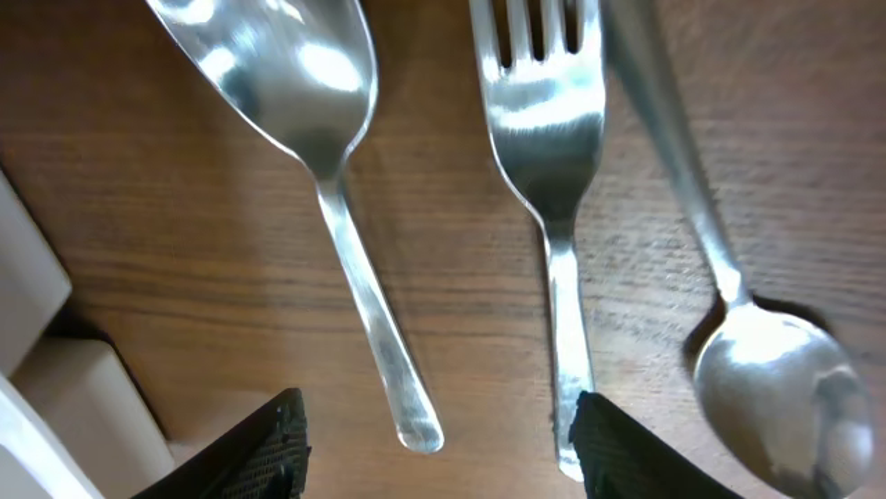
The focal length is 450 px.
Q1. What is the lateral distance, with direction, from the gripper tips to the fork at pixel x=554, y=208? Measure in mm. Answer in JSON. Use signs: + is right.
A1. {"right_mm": 29}

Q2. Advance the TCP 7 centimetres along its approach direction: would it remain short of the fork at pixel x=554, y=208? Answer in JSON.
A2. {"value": false}

